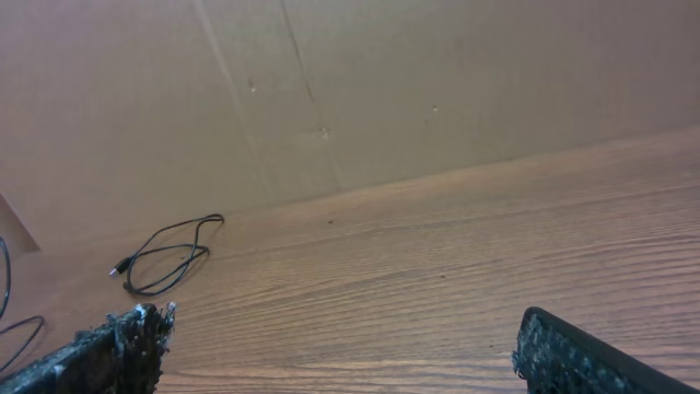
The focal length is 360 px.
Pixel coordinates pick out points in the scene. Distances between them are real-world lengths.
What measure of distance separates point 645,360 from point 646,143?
1.270 feet

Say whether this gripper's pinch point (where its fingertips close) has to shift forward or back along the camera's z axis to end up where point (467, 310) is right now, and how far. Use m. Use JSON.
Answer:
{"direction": "forward", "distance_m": 0.236}

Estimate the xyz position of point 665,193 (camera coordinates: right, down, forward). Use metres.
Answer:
(0.359, -0.002, 0.396)

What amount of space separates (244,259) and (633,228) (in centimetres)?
49.1

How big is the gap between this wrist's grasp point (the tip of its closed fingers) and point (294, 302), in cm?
33.9

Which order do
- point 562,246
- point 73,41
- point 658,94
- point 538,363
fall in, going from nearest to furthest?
point 538,363 → point 562,246 → point 658,94 → point 73,41

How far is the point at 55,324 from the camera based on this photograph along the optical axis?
53.4 cm

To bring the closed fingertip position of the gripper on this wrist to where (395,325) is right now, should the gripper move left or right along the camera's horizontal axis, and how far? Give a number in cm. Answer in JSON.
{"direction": "right", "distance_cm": 4.7}

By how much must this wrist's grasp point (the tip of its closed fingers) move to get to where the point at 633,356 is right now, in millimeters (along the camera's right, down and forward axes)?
(204, 80, 156)

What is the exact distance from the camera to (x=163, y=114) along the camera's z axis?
0.67 metres

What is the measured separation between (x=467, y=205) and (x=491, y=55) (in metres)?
0.23

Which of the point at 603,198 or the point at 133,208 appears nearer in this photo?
the point at 603,198

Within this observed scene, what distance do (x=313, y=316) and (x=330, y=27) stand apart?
16.68 inches

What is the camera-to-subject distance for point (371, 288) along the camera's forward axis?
1.304 feet

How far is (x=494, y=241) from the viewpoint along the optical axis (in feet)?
1.34

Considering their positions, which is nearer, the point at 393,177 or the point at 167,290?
the point at 167,290

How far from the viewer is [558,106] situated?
0.54 metres

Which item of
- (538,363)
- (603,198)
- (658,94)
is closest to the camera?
(538,363)

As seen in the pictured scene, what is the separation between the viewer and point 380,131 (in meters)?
0.61

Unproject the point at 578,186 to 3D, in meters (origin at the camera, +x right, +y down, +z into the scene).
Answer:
(0.300, -0.011, 0.457)

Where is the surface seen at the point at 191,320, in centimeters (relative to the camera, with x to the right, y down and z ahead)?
(-19.4, 15.6, 44.3)

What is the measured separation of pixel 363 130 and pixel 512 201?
0.27 m

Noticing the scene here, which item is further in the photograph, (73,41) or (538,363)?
(73,41)

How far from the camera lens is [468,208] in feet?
1.60

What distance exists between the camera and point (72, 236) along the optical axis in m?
0.86

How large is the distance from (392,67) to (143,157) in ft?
1.72

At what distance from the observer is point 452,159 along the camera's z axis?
1.978ft
